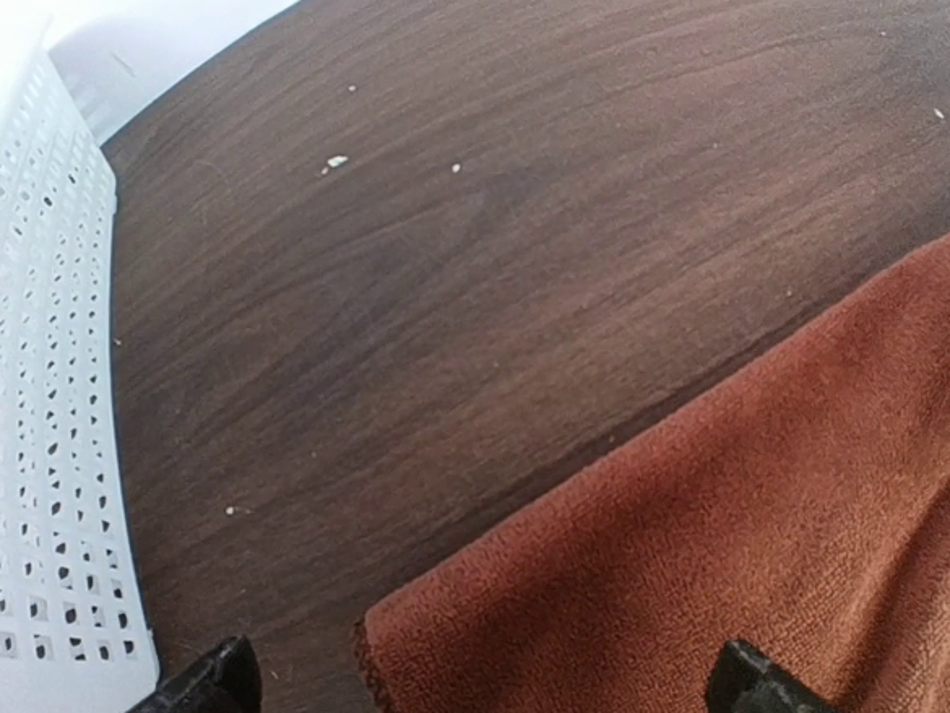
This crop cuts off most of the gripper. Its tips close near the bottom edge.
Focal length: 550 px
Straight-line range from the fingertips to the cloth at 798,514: 3.4 inches.
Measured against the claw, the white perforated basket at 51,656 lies left.
